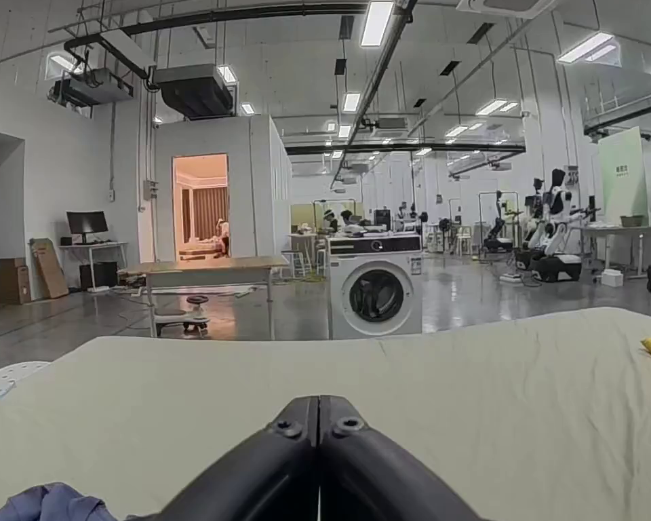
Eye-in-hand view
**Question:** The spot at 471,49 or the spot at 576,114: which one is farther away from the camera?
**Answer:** spot at 471,49

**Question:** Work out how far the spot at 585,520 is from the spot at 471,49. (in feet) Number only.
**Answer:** 33.3

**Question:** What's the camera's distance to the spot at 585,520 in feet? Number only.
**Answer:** 1.2

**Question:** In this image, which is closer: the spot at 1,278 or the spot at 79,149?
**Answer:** spot at 1,278

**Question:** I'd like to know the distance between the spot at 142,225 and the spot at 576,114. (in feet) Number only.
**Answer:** 29.1

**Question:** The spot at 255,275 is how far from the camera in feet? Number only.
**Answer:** 7.3

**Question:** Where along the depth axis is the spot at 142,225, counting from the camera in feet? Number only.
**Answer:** 21.5

